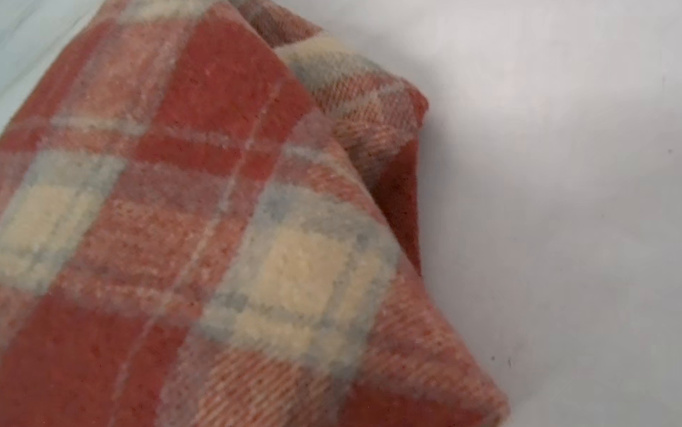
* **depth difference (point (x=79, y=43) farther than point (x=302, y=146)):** 0.071 m
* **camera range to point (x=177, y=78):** 0.171 m
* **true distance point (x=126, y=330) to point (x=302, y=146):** 0.070 m
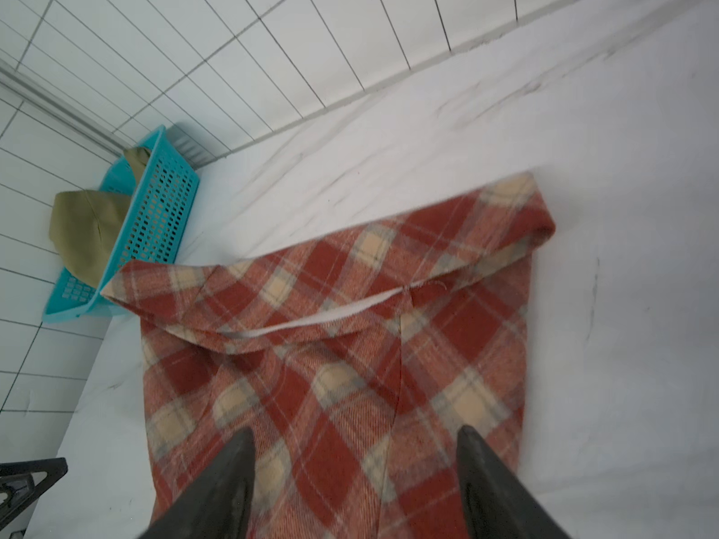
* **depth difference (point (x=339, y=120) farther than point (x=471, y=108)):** 0.123 m
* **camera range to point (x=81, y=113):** 0.616 m
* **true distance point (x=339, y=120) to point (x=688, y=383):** 0.453 m
